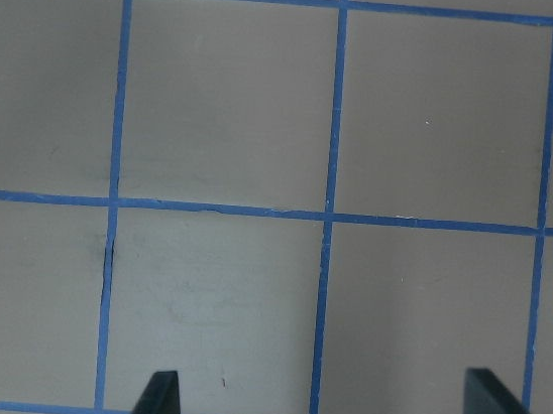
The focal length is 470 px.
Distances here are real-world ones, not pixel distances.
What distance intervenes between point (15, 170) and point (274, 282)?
0.32 m

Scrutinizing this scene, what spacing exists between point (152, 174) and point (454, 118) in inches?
13.65

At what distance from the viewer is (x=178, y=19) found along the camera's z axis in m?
0.53

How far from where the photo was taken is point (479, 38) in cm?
52.6

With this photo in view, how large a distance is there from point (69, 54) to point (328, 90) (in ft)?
0.96

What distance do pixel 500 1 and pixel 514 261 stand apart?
0.30 metres

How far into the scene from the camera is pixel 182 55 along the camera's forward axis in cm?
52.8

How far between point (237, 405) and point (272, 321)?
0.338ft

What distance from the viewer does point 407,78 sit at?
0.53m

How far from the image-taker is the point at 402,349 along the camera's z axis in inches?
20.75

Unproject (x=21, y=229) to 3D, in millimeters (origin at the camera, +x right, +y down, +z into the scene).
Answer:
(-286, 25, 529)

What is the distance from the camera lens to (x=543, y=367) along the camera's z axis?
0.53 metres

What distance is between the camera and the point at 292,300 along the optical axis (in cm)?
52.8

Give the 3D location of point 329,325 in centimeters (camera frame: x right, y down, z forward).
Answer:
(6.0, 13.5, 52.7)

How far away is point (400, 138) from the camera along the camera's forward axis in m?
0.53

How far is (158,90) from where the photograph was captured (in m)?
0.53

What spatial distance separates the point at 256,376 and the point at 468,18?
18.55 inches

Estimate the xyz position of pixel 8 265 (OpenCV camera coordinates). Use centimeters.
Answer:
(-30.1, 6.6, 52.9)
